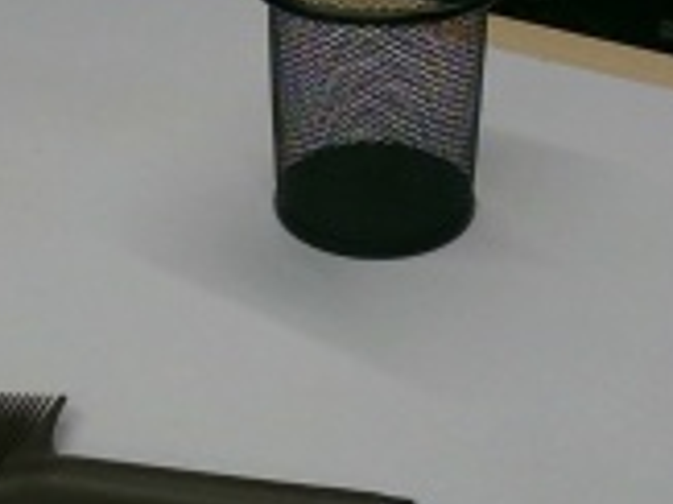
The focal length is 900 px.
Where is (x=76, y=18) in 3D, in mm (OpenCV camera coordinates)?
(-162, -145, 553)

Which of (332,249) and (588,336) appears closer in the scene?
(588,336)

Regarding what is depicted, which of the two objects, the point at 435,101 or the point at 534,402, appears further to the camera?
the point at 435,101

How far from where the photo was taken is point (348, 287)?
330 mm

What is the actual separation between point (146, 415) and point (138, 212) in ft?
0.386

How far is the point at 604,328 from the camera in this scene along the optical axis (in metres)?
0.309

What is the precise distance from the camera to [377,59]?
299 millimetres

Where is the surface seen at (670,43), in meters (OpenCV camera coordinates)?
(0.697, -0.435, 1.878)

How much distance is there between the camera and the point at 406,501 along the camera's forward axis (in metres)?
0.222

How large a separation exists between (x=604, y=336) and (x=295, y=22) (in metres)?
0.148

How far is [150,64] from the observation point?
494mm

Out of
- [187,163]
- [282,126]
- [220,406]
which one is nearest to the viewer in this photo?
[220,406]

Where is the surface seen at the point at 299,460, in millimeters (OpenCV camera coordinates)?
(-11, 61, 261)

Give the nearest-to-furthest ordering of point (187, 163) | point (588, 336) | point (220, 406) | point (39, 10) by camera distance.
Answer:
point (220, 406) < point (588, 336) < point (187, 163) < point (39, 10)

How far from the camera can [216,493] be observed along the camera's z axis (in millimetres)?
229

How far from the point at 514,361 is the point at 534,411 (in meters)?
0.023

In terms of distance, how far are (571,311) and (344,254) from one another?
0.086 metres

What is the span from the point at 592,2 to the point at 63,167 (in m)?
1.804

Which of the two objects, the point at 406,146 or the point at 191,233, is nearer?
the point at 406,146

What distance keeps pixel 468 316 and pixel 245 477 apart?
0.112 m

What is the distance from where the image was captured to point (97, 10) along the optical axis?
0.566 meters

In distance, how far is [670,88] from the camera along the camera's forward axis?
49.7 centimetres

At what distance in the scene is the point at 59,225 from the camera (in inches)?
14.31
